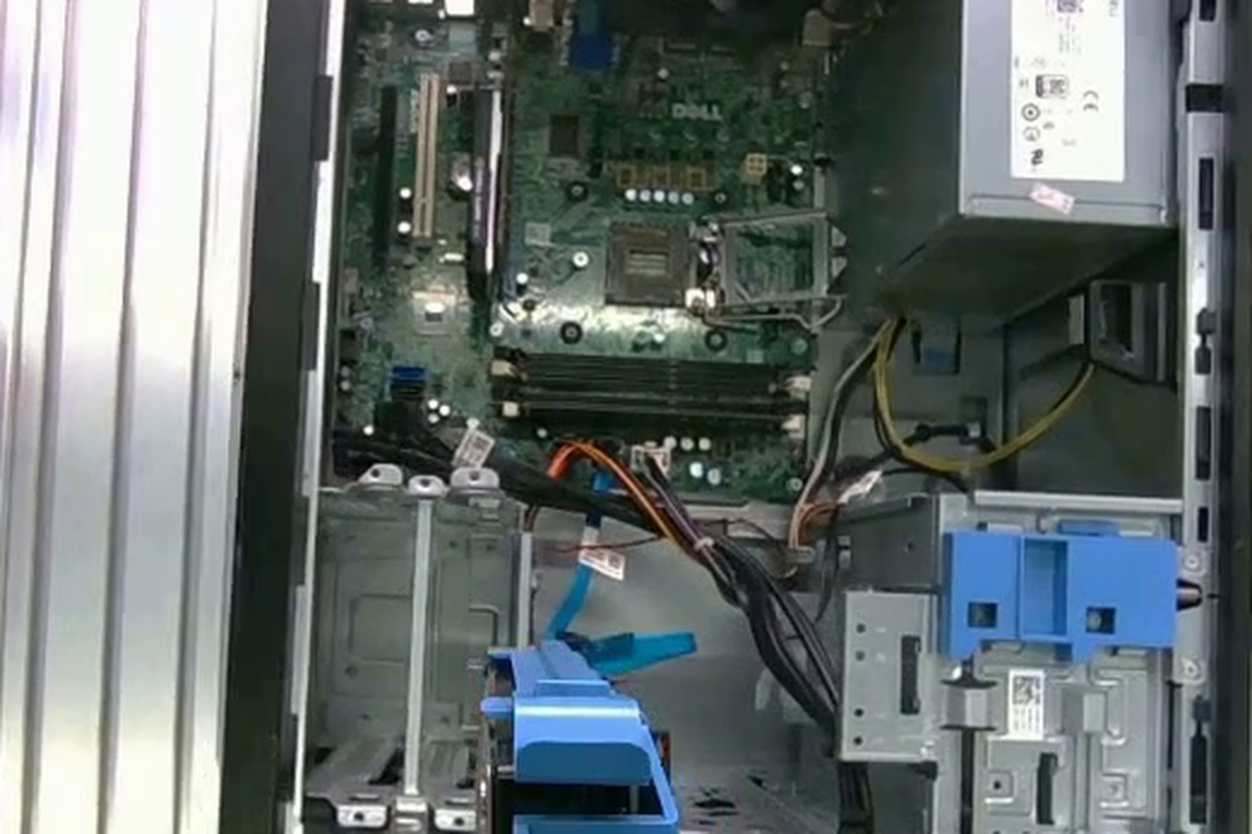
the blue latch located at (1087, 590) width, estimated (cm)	5
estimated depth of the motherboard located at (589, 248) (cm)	49
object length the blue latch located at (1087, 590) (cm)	8
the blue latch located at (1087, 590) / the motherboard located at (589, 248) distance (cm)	28
